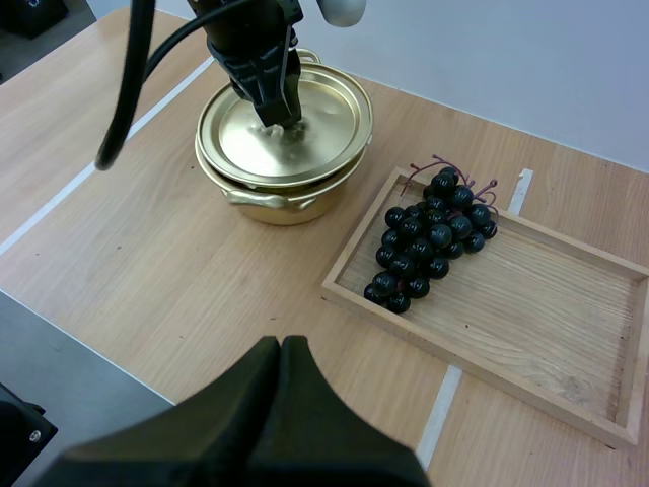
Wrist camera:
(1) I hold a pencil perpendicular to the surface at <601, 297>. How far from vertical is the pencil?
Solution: 0 degrees.
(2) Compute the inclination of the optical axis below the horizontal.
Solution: 59 degrees.
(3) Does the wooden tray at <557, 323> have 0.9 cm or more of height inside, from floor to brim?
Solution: Yep.
